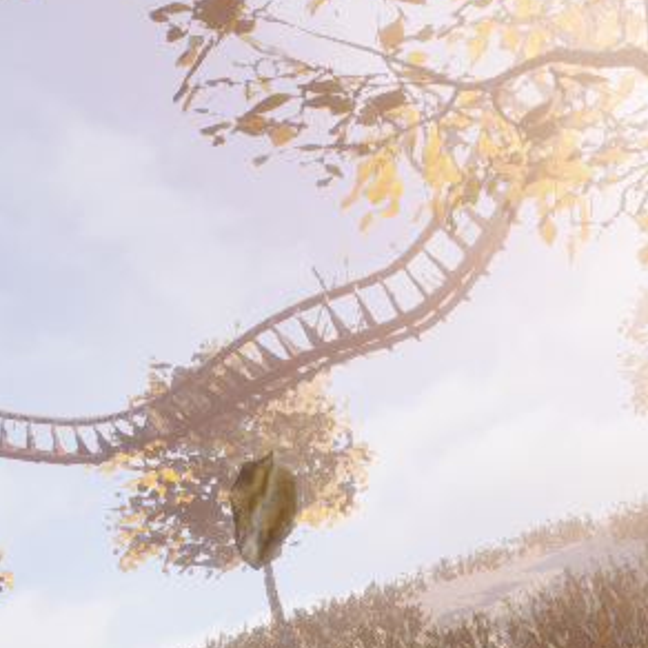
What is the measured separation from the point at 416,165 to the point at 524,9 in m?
2.61

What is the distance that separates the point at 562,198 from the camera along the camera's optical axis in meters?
8.02

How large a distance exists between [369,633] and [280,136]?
2037cm

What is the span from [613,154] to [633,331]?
46459 mm

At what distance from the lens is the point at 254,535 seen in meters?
2.60

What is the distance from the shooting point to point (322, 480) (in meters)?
25.0

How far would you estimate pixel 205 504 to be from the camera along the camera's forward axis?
24.3 m

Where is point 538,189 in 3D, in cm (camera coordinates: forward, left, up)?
(783, -246, 152)

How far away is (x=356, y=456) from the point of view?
84.6ft

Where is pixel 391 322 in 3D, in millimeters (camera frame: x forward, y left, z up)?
(18805, -1918, -4)

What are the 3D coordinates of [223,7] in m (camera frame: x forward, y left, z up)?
(6.86, 0.81, 2.81)

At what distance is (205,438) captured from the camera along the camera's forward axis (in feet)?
85.8

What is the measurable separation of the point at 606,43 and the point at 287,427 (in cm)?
1886

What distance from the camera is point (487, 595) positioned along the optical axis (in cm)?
2568

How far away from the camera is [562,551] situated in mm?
32210

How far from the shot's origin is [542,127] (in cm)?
733
